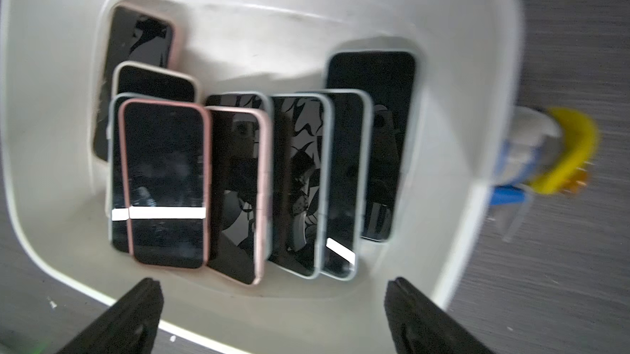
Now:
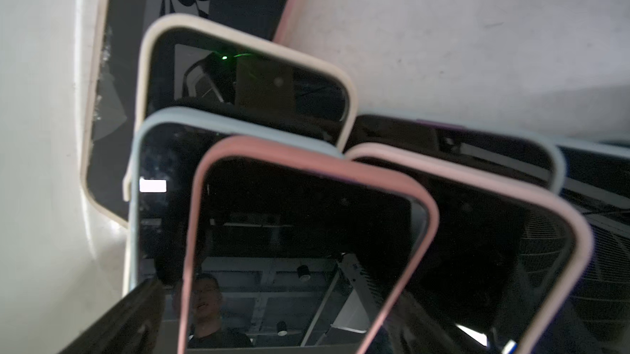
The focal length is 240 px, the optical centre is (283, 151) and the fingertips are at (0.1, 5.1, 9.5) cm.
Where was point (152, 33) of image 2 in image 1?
[117, 68]
